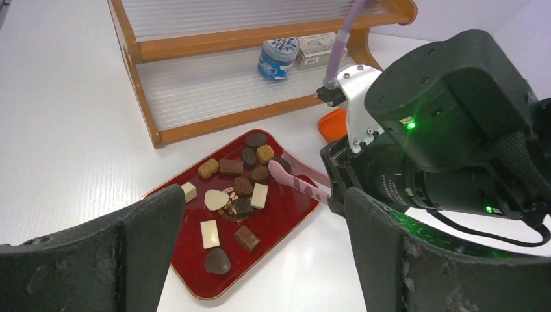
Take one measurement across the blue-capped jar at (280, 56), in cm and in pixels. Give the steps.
Actual size ≈ 6.2 cm
Edges: (260, 52), (294, 60)
Size in pixels = √((294 - 260)² + (60 - 52)²) = 35 px
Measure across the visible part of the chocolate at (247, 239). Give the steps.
Actual size ≈ 3.4 cm
Edges: (237, 230), (255, 247)
Size in pixels = √((255 - 237)² + (247 - 230)²) = 25 px
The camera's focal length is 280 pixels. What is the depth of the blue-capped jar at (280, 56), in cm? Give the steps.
Depth = focal length · actual size / size in pixels = 280 · 6.2 / 35 = 49.6 cm
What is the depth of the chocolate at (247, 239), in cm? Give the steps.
Depth = focal length · actual size / size in pixels = 280 · 3.4 / 25 = 38.1 cm
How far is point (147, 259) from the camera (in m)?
0.11
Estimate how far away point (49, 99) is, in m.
0.43
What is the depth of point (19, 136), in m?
0.39
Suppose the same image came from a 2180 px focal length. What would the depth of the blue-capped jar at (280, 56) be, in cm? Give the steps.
Depth = focal length · actual size / size in pixels = 2180 · 6.2 / 35 = 386.2 cm
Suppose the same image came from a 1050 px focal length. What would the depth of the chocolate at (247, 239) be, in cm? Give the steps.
Depth = focal length · actual size / size in pixels = 1050 · 3.4 / 25 = 142.8 cm
